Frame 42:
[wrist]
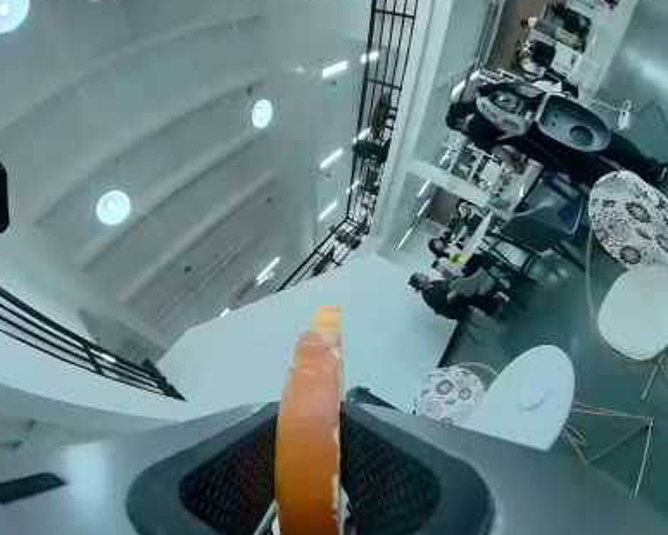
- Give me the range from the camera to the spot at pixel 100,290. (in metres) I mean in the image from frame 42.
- 3.82 m.
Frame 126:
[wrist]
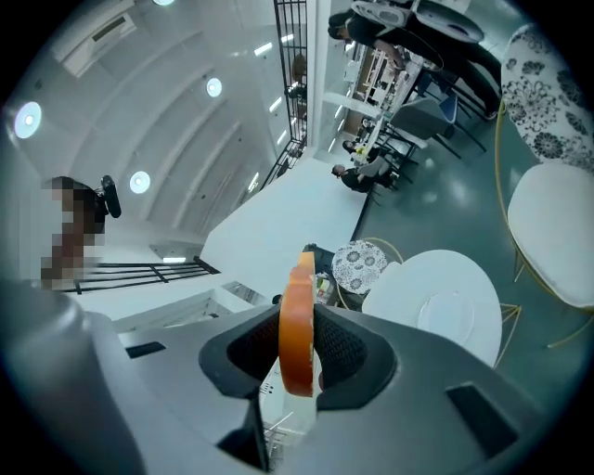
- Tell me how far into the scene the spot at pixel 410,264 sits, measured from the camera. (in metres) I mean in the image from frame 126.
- 0.41 m.
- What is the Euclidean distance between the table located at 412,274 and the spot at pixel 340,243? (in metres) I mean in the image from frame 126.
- 2.79 m.
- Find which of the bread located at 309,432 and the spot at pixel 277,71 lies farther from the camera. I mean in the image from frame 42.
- The spot at pixel 277,71.
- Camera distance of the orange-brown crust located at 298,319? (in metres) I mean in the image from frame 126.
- 0.08 m.
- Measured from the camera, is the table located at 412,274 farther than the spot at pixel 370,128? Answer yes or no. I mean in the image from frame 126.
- No.
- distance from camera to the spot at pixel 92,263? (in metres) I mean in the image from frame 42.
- 3.57 m.
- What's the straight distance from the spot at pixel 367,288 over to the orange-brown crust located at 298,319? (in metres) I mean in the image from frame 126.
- 1.05 m.
